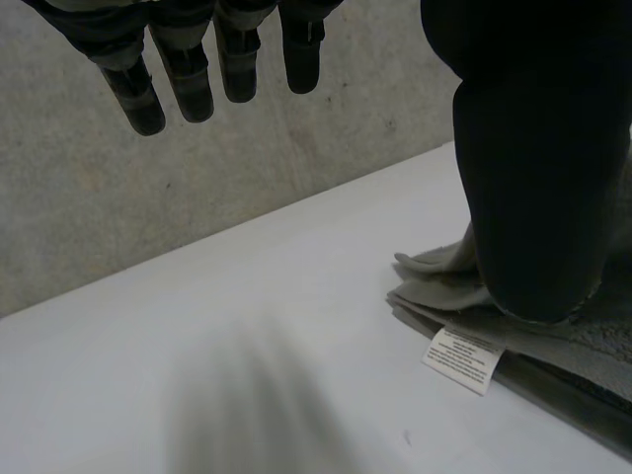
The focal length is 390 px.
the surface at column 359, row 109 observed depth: 0.71 metres.
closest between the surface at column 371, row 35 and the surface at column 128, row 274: The surface at column 128, row 274.
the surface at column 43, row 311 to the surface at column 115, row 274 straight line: 0.11 metres.
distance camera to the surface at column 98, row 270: 0.60 metres.
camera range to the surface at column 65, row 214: 0.57 metres.
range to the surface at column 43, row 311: 0.54 metres.
